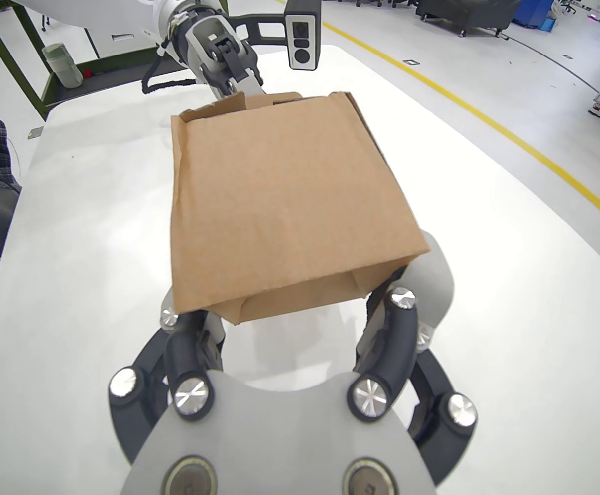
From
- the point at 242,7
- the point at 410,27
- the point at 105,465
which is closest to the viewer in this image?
the point at 105,465

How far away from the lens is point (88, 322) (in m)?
0.192

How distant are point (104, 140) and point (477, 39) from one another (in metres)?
4.029

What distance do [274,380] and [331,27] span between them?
3.653m

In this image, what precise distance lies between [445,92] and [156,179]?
2.277 m

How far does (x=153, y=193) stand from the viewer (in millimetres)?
268

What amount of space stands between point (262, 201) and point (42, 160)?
0.435 m

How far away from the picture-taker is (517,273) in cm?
22.3

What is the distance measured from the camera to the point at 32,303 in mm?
197

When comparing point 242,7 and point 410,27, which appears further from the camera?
point 410,27

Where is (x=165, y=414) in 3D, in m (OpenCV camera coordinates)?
(-0.032, 0.040, 0.055)

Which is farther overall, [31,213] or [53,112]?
[53,112]

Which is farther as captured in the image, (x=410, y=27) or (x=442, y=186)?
(x=410, y=27)

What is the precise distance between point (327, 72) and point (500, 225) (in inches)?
15.45

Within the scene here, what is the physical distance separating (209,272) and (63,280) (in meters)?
0.244

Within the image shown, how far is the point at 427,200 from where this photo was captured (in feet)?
0.877

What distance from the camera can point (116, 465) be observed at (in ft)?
0.478

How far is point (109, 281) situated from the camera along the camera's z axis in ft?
0.696

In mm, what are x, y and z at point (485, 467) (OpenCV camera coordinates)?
(123, 146, 151)

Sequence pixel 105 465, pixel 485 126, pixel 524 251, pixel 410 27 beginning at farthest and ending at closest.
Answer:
pixel 410 27
pixel 485 126
pixel 524 251
pixel 105 465

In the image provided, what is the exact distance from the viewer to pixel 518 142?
1439 mm

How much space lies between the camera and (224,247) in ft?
0.251

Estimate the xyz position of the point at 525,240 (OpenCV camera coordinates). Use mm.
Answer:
(234, -7, 243)
